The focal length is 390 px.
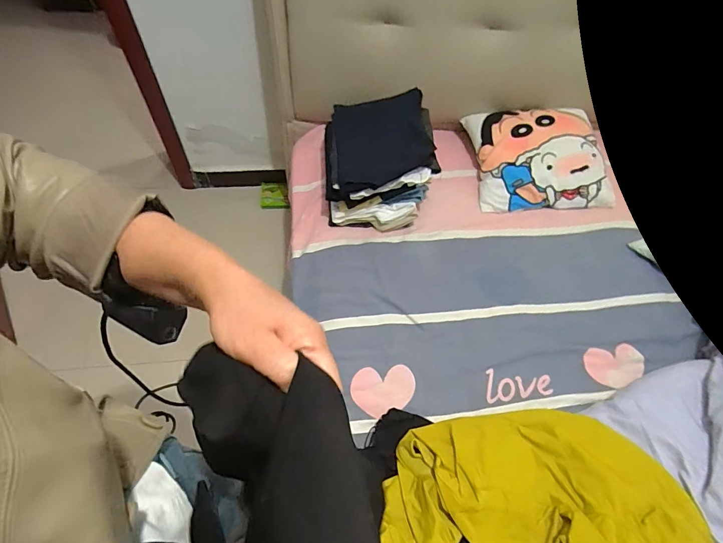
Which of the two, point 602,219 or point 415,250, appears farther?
point 602,219

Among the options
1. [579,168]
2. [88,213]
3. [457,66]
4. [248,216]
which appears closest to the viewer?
[88,213]

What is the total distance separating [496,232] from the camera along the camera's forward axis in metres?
1.162

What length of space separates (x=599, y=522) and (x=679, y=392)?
1.130ft

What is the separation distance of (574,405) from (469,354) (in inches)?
9.78

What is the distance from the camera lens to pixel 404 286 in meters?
1.007

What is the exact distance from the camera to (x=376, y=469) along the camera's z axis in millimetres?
739

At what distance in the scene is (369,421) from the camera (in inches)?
32.45

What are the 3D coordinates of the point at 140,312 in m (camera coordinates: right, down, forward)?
(-0.180, 0.034, 0.320)

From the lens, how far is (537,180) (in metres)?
1.169

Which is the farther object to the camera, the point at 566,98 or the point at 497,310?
the point at 566,98

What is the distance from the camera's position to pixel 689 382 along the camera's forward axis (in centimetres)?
80.2

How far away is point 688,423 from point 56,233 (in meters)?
1.023

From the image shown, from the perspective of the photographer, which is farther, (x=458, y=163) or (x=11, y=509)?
(x=458, y=163)

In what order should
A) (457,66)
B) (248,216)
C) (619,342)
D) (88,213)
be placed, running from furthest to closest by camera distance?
1. (248,216)
2. (457,66)
3. (619,342)
4. (88,213)

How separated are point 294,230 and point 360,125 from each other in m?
0.360

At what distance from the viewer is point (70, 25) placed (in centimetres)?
210.5

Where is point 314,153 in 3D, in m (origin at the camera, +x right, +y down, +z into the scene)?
(-0.159, -0.396, 1.318)

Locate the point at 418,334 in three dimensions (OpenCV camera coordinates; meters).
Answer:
(0.137, 0.153, 0.945)

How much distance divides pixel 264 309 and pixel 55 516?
0.469 feet

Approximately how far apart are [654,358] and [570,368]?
0.744 feet

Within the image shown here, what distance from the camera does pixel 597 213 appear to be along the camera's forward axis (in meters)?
1.206

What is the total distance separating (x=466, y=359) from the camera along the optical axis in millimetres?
919
